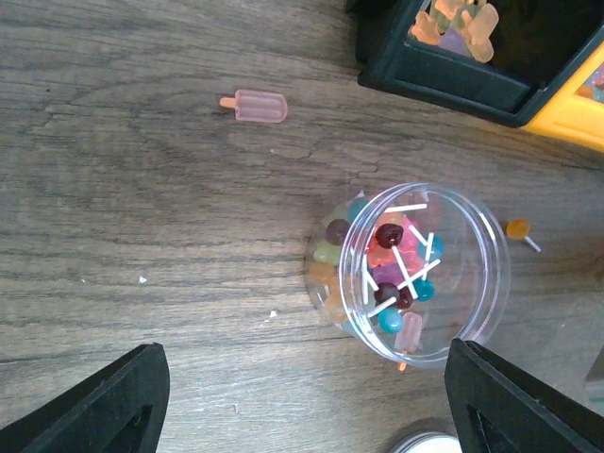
How would the fingertips need to move, in millimeters along the camera axes x right, y down, z forward, to reach the small orange lollipop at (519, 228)? Give x, y, z.
152, -35, 168
camera frame (x right, y down, z forward): where is the pink ice-lolly-shaped sweet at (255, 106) relative to the fingertip point, in millimeters?
-27, -99, 98
